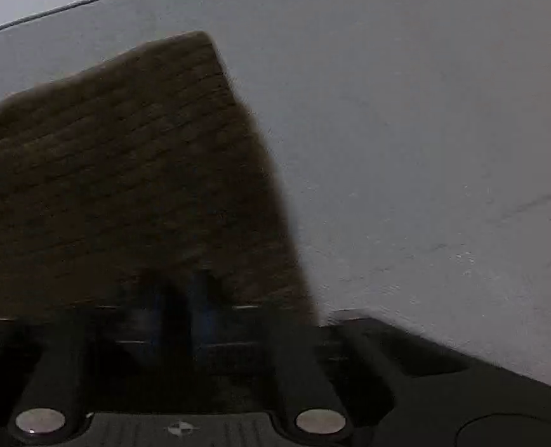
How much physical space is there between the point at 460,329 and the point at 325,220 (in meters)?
0.075

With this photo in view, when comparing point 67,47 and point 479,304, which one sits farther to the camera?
point 67,47

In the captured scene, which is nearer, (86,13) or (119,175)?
(119,175)

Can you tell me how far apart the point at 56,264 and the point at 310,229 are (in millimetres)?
104

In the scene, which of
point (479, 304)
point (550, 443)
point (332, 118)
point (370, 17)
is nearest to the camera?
point (550, 443)

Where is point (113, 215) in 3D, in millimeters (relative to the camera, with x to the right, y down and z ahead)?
(-50, -2, 142)

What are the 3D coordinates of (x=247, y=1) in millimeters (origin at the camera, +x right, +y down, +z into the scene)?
(-13, -130, 258)

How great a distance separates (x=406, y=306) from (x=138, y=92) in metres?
0.132

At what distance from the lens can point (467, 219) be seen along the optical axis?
0.683 feet

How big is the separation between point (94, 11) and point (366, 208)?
7.58 inches

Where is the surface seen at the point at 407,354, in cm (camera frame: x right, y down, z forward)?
(2.5, 2.5, 8.4)

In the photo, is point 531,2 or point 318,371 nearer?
point 318,371

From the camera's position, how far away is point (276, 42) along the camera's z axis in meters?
0.245

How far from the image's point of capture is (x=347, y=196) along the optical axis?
207mm

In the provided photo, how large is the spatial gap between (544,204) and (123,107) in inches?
8.01

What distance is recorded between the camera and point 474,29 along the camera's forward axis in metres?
0.267

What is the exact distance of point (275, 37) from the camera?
246mm

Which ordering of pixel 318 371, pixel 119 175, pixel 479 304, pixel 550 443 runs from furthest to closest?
1. pixel 479 304
2. pixel 119 175
3. pixel 318 371
4. pixel 550 443

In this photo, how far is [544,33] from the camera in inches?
10.89

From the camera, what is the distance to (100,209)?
141 mm

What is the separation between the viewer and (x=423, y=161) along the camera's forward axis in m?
0.219

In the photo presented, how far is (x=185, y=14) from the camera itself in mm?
249

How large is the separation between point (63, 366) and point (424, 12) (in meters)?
0.283
